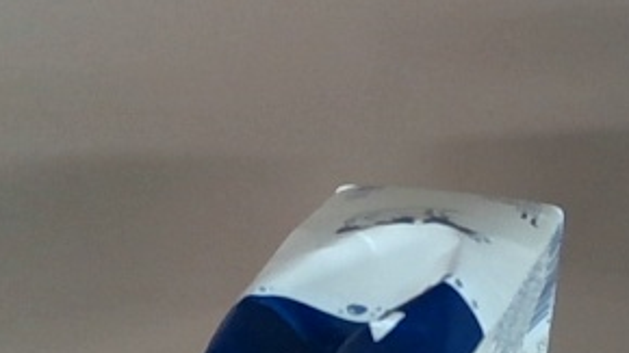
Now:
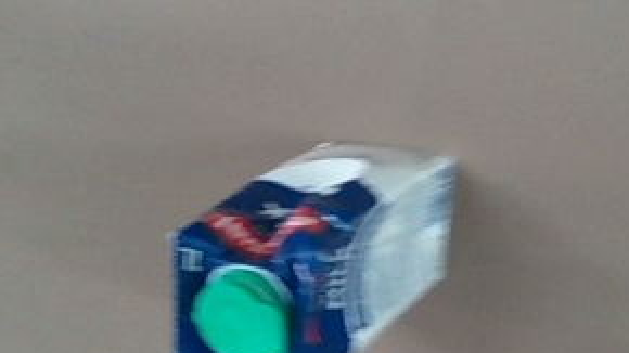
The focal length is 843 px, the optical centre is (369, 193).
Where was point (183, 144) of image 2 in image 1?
[133, 181]
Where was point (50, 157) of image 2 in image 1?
out of view
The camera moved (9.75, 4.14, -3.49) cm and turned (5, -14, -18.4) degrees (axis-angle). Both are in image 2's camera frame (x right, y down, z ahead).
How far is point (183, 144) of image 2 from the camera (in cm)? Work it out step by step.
Match in image 1: (133, 181)
Lens distortion: small
Corrected for the turn = (133, 181) rotated by (-5, 14, 18.4) degrees = (345, 214)
Shift in x = 345 - 183 = 162 px
Pixels from centre = 345 - 369 = -24 px
Depth = (focal length × move right - pixels from centre × move ahead) / shift = (843 × 9.75 - (-24) × (-3.49)) / 162 = (8219.25 - 83.76) / 162 = 8135.49 / 162 = 50.2 cm
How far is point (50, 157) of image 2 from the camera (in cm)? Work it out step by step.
Match in image 1: out of view, so can't triangulate
Depth ≈ 53.3 cm
